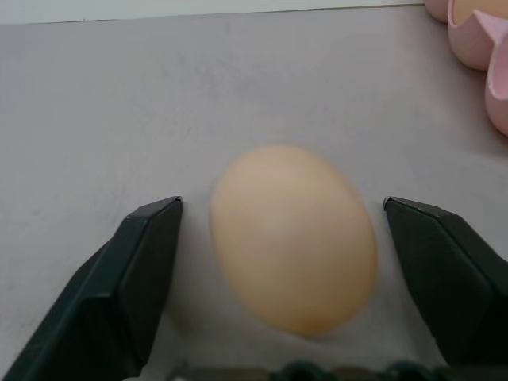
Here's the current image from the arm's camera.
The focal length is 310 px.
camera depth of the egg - 7.5 centimetres
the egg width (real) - 4.6 centimetres
